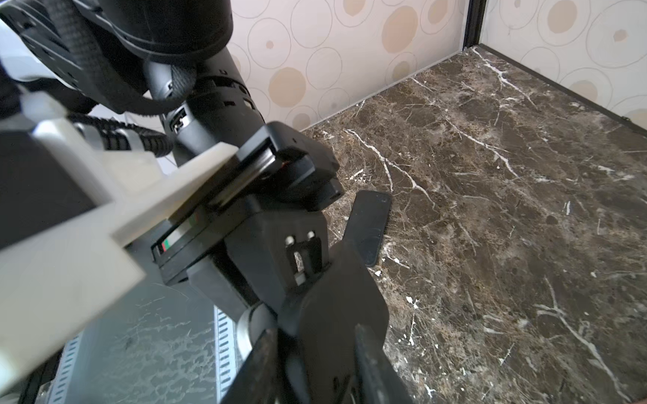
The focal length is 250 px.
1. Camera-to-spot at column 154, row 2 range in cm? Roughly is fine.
9 centimeters
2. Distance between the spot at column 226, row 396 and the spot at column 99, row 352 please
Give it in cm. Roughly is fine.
67 centimeters
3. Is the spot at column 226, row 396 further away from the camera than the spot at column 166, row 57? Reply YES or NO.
NO
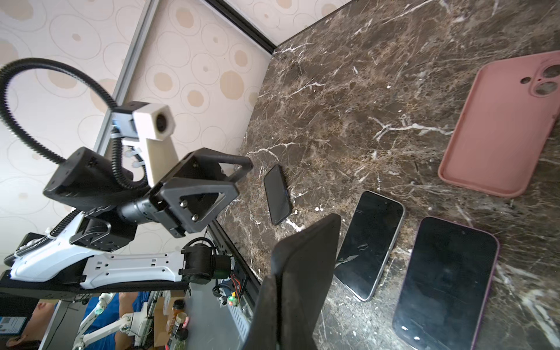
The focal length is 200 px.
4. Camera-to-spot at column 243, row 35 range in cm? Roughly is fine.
81 centimeters
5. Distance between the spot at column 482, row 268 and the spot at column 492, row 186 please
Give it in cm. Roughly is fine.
8 centimeters
